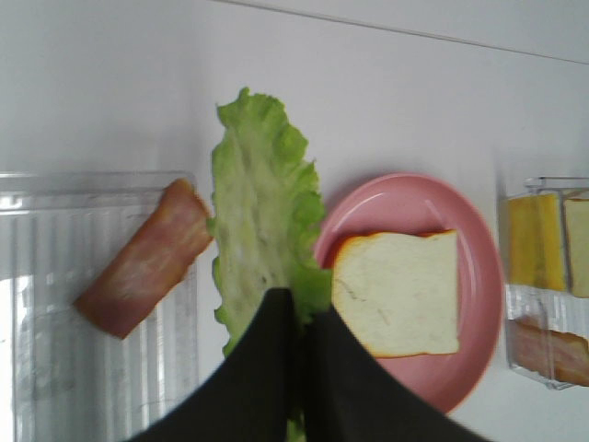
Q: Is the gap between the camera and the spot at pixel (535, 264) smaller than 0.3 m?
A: No
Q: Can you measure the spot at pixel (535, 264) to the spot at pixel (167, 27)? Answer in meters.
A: I'd say 0.385 m.
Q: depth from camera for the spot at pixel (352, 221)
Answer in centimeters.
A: Looks like 39.0 cm.
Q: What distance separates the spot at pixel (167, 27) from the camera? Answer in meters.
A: I'd estimate 0.343 m.
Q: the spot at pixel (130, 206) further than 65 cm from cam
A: No
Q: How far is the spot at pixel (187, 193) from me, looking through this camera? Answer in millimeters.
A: Close to 268 mm.
